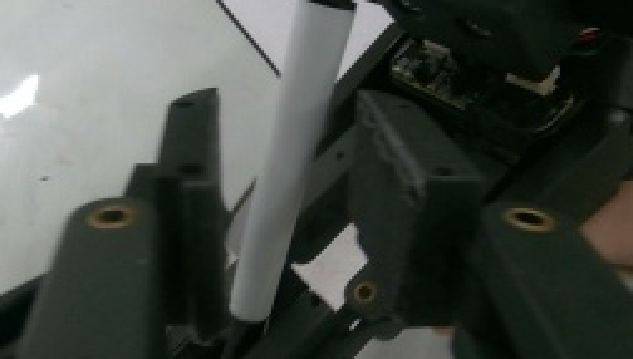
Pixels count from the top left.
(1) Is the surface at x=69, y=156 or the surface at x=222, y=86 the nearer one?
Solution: The surface at x=69, y=156 is closest.
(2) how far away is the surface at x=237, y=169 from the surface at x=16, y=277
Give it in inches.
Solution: They're about 4.5 in apart.
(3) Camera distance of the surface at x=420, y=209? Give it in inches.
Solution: 3.2 in or so.
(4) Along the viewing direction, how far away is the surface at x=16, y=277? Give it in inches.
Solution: Maybe 7.0 in.
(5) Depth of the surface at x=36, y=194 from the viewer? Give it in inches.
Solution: The surface at x=36, y=194 sits about 7.5 in away.
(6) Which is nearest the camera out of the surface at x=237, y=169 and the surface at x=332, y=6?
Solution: The surface at x=332, y=6 is the nearer one.
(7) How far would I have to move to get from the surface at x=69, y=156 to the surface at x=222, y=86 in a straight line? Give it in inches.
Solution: About 3.6 in, straight-line.
